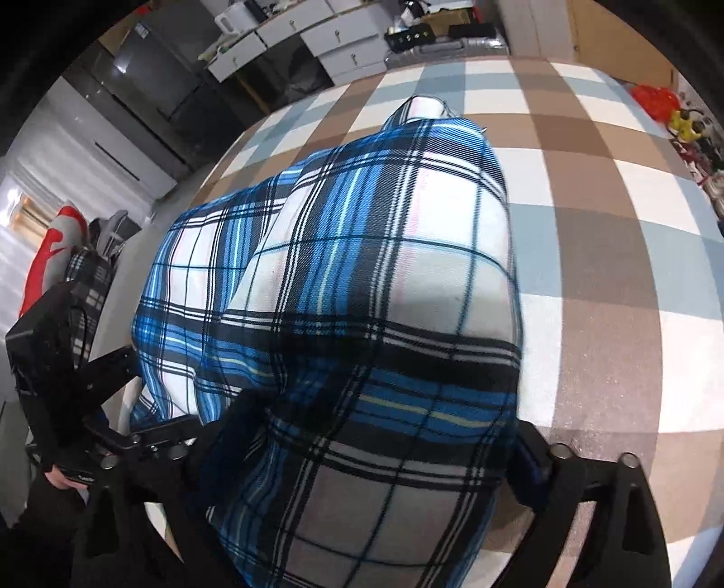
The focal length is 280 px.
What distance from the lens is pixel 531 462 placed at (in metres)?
0.07

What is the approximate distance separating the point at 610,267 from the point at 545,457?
123 mm

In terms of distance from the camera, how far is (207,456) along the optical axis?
0.07 meters

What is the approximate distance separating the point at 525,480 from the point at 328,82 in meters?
1.76

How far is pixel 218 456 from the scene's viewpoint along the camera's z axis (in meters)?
0.07

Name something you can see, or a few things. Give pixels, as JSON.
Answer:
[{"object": "dark fridge", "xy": [136, 91]}]

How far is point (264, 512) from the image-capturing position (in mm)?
77

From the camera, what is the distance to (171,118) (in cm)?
125.8

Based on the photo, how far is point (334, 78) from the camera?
1071 mm

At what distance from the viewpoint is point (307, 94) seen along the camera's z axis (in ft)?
3.98

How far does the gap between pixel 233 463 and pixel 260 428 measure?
0.79 inches

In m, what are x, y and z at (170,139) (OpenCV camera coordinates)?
(-1.694, -1.492, 1.528)

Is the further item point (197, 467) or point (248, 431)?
point (248, 431)

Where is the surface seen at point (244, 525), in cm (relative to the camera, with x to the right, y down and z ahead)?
(-4.7, 7.7, 7.4)

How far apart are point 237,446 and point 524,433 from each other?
10.2 centimetres

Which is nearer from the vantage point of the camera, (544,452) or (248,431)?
(544,452)

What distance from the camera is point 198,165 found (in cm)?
181.7
